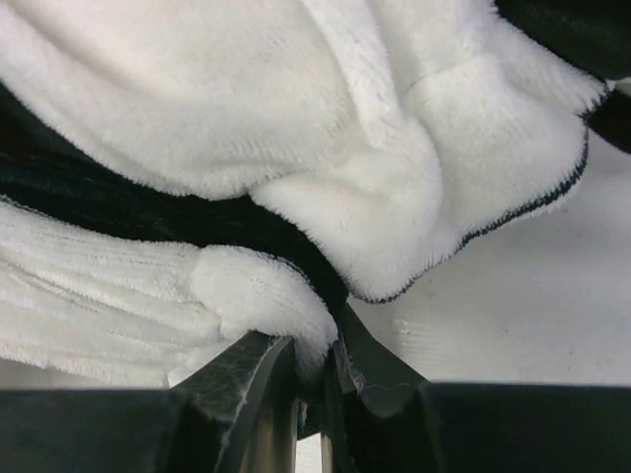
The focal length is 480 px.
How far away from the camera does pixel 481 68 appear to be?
12.3cm

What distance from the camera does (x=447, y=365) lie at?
0.992 feet

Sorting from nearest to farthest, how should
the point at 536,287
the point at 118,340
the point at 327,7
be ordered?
the point at 327,7 < the point at 118,340 < the point at 536,287

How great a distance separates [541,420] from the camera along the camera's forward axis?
32 millimetres

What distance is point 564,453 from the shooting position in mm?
30

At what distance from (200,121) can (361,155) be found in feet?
0.14

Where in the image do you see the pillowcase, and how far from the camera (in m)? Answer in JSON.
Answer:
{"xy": [296, 302], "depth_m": 0.121}

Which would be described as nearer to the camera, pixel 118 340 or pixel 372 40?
pixel 372 40

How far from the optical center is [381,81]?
0.12 m

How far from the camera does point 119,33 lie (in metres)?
0.12

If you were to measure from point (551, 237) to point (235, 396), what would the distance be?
0.26 metres

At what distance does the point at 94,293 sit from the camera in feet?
0.47

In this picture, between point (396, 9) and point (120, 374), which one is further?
point (120, 374)

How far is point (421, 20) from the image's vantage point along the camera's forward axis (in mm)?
120

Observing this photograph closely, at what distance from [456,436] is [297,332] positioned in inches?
3.54

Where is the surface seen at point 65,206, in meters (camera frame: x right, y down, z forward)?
(-0.073, -0.009, 0.141)

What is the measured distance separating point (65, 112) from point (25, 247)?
0.146 feet

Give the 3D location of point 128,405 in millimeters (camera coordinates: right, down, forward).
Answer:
(-13, 12, 33)
